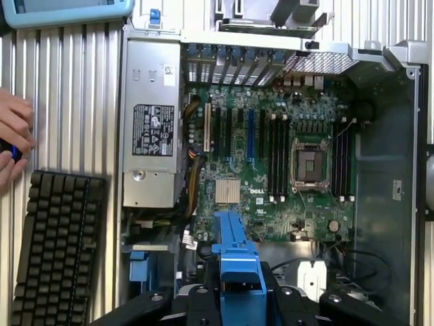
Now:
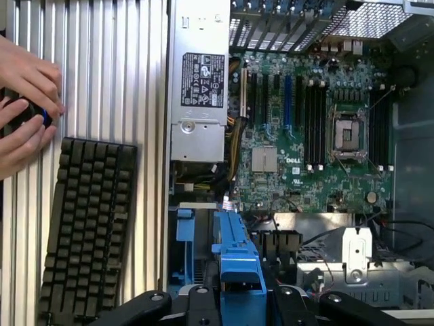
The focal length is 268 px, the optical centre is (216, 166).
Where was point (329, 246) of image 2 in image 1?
[289, 275]
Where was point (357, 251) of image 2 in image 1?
[311, 284]
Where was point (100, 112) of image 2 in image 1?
[70, 145]
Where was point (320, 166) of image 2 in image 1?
[282, 197]
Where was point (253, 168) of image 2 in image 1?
[217, 199]
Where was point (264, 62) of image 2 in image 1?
[228, 96]
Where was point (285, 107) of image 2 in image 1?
[249, 140]
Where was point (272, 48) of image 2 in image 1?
[236, 82]
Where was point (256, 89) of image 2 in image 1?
[220, 123]
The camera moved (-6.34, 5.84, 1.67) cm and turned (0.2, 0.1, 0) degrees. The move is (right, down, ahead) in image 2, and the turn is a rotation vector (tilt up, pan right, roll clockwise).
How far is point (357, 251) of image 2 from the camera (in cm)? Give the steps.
Match in image 1: (311, 284)
Lens distortion: small
Corrected for the turn = (311, 284) rotated by (-0.2, -0.1, 0) degrees = (311, 285)
Disparity in x = 311 − 357 = -46 px
Pixels from centre = 311 − 216 = 95 px
Depth = (focal length × move right − pixels from centre × move ahead) ÷ disparity = (268 × (-6.34) − 95 × 1.67) ÷ (-46) = (-1699.12 − 158.65) ÷ (-46) = -1857.77 ÷ (-46) = 40.4 cm
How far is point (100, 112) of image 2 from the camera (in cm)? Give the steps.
Match in image 1: (70, 145)
Lens distortion: small
Corrected for the turn = (70, 145) rotated by (-0.2, -0.1, 0) degrees = (69, 146)
Disparity in y = 146 − 112 = 34 px
Pixels from centre = 146 − 166 = -20 px
Depth = (focal length × move down − pixels from centre × move ahead) ÷ disparity = (268 × 5.84 − (-20) × 1.67) ÷ 34 = (1565.12 − (-33.4)) ÷ 34 = 1598.52 ÷ 34 = 47.0 cm
